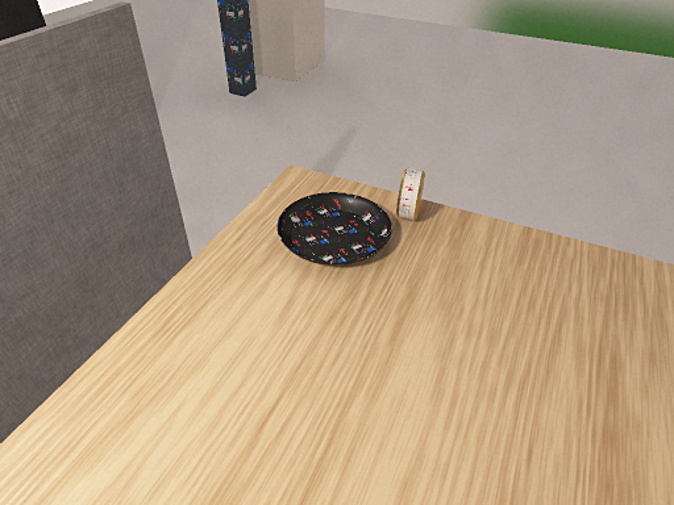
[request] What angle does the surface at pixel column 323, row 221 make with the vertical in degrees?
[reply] 90 degrees
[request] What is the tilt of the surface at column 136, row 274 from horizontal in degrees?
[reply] 90 degrees
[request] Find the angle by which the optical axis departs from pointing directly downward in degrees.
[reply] 49 degrees
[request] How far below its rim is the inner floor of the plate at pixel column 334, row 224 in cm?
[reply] 2.3 centimeters
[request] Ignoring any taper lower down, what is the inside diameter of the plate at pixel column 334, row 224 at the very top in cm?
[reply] 18.2 centimeters
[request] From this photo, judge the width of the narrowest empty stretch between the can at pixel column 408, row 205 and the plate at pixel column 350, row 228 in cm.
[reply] 1.6 centimeters
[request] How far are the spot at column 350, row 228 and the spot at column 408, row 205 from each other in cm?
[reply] 10.3 centimeters
